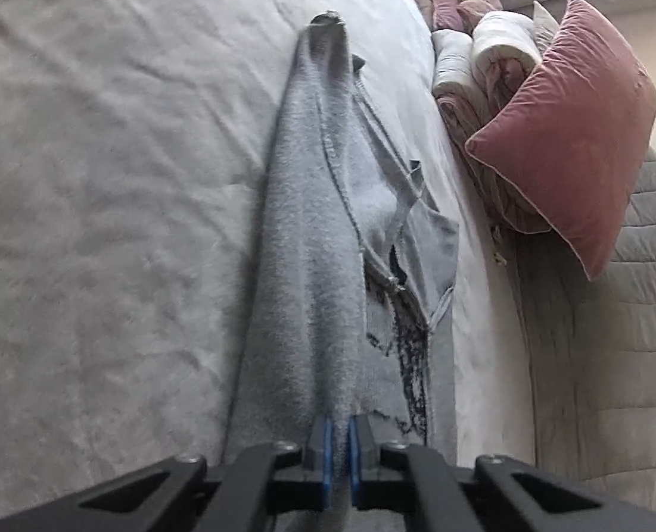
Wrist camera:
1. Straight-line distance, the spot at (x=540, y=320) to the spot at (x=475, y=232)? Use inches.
About 14.2 in
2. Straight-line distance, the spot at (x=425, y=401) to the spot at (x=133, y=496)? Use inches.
About 12.1 in
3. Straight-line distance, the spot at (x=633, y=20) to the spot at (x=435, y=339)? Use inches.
About 101.9 in
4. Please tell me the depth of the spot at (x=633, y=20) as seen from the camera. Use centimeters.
About 178.4 cm
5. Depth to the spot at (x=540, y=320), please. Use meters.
About 0.989 m
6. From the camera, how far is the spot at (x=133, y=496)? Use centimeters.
About 7.3 cm
